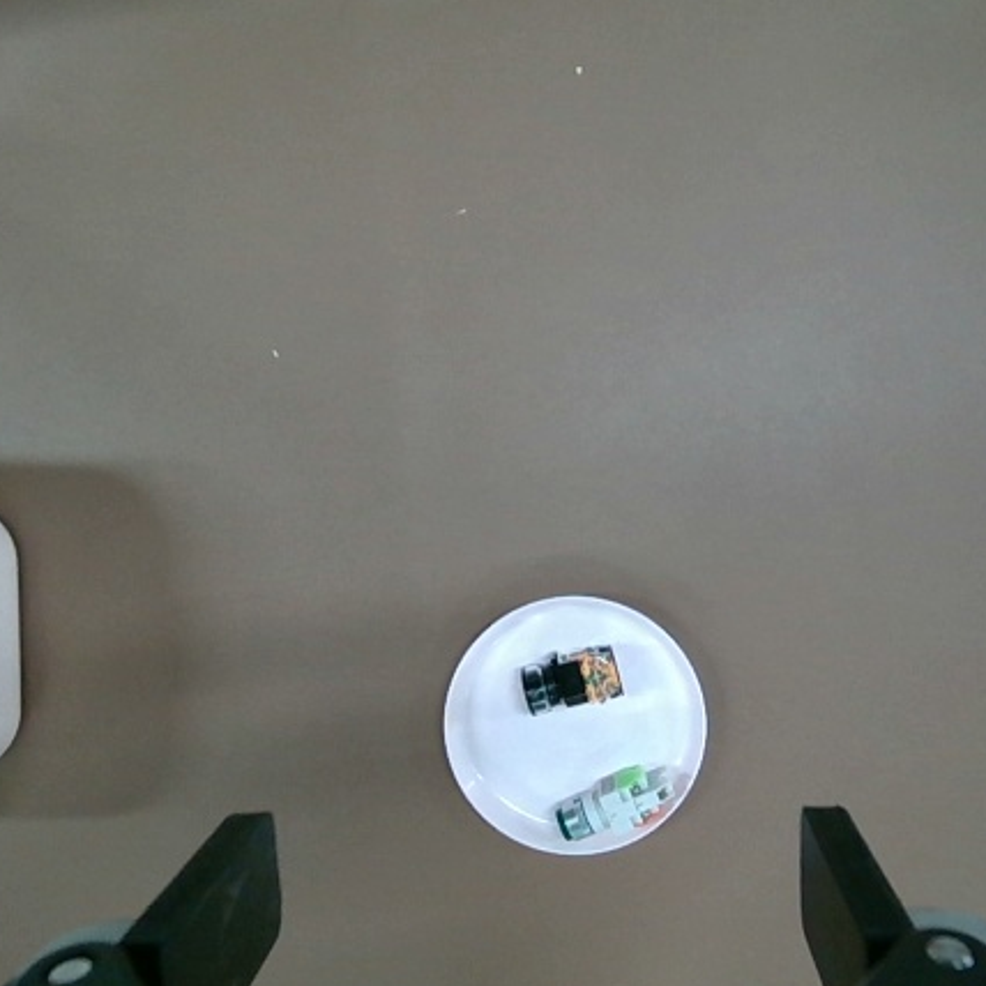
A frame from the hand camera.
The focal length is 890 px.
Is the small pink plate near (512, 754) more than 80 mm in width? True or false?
true
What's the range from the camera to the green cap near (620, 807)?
The camera is 61.1 cm from the green cap near (620, 807).
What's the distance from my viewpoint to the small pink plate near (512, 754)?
It's roughly 64.1 cm from the lens.
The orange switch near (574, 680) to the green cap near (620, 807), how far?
My estimate is 9.2 cm.
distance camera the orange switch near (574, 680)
Estimated at 61.3 cm.
